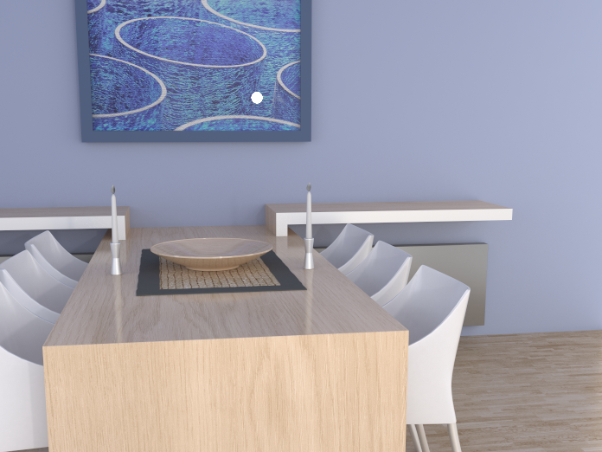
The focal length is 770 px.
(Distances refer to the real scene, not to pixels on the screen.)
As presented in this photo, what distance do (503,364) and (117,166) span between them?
2387 mm

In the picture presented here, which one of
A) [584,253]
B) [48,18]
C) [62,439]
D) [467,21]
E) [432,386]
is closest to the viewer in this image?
[62,439]

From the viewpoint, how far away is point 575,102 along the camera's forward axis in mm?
4659

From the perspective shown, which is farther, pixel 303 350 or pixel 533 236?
pixel 533 236

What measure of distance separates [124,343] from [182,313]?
1.13 feet

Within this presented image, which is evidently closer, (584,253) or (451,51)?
(451,51)

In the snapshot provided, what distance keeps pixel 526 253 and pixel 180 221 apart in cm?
212

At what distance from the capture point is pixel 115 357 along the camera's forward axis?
2.04 meters

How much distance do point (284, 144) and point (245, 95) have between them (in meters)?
0.36

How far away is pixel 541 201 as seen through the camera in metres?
4.71

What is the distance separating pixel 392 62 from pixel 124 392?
2928 millimetres

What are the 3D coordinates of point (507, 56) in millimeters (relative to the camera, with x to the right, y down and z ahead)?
(1205, -986, 4550)

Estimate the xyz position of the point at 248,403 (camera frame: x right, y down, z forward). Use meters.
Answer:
(-0.15, 0.49, 2.12)

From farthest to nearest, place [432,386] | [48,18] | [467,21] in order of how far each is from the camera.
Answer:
1. [467,21]
2. [48,18]
3. [432,386]

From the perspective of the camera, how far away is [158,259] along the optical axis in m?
3.28

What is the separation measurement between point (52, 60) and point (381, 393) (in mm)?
2838

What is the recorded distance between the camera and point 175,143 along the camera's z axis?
4290mm

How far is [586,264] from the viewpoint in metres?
4.81

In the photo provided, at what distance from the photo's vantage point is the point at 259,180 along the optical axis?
14.4 ft

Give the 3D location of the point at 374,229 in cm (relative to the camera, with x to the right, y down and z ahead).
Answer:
(44, 2, 455)

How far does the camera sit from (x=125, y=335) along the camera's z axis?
6.92ft

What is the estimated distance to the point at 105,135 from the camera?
4.15 m

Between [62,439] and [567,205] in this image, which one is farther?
[567,205]
